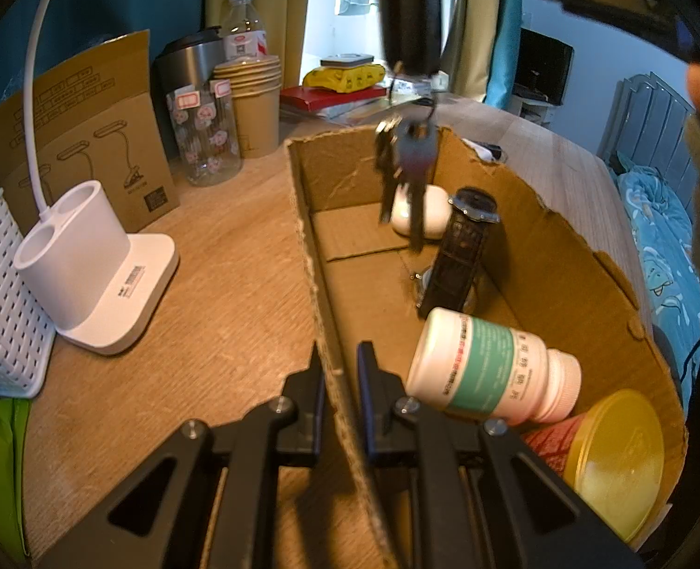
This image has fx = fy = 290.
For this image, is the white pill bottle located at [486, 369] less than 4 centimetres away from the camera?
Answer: no
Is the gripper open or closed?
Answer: The gripper is open.
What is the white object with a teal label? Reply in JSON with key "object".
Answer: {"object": "bottle"}
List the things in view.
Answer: Cardboard boxes, bottle, watch, keys, yellow-lidded container, paper cups, tumbler, lamp base, bed
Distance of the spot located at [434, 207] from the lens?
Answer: around 18.4 centimetres
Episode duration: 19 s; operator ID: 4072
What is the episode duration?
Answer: 19 s
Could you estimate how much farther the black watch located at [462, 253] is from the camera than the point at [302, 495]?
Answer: around 2.7 centimetres
